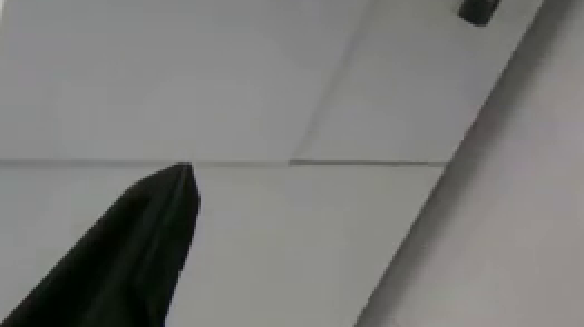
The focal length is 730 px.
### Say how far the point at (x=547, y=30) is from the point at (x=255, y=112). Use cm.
38.7

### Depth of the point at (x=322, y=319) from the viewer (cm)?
66.6

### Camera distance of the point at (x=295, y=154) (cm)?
51.1

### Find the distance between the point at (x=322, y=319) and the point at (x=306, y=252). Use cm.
10.6

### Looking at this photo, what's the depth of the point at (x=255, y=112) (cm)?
46.8

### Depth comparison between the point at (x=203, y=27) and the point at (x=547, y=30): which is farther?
point at (x=547, y=30)

